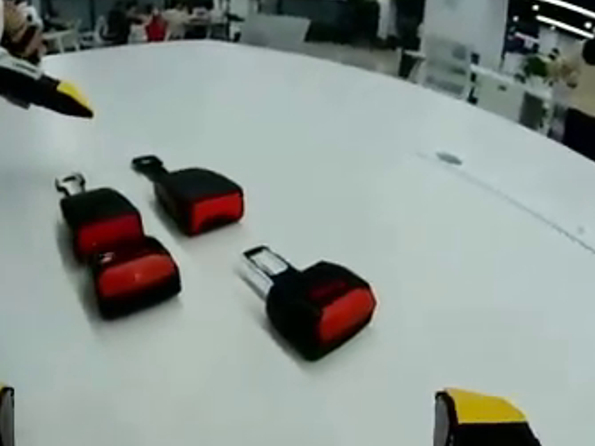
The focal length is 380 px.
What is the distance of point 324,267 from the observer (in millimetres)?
222

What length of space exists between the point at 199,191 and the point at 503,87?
3442 millimetres

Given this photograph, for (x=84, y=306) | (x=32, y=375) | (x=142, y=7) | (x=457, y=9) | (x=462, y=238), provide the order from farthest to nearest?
(x=142, y=7) → (x=457, y=9) → (x=462, y=238) → (x=84, y=306) → (x=32, y=375)

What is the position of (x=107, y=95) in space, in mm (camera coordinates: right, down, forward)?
(-357, -250, 627)

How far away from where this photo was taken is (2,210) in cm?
26.0

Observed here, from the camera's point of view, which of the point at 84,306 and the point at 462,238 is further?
the point at 462,238

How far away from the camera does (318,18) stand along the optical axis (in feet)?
17.857

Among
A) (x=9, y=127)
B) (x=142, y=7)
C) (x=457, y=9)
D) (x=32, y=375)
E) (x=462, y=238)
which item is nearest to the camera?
(x=32, y=375)

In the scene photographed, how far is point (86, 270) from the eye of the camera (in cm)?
22.3

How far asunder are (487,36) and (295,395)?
18.500 feet

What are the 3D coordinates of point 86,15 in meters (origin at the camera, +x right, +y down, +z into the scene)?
(-3.212, -3.393, 4.657)

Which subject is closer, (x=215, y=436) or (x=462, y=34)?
(x=215, y=436)

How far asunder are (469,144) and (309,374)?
57.5 centimetres

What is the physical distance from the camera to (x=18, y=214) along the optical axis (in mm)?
261

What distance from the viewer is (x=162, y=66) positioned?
3.086 feet

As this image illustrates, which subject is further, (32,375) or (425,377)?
(425,377)

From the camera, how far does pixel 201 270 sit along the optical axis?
0.245 m

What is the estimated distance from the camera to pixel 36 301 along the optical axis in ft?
0.621

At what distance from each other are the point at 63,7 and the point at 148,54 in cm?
535.8

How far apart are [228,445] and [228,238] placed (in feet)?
0.540

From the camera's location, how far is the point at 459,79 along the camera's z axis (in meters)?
3.033

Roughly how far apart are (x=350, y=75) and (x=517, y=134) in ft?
1.740

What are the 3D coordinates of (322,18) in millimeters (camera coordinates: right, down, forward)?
(549, -3249, 5449)
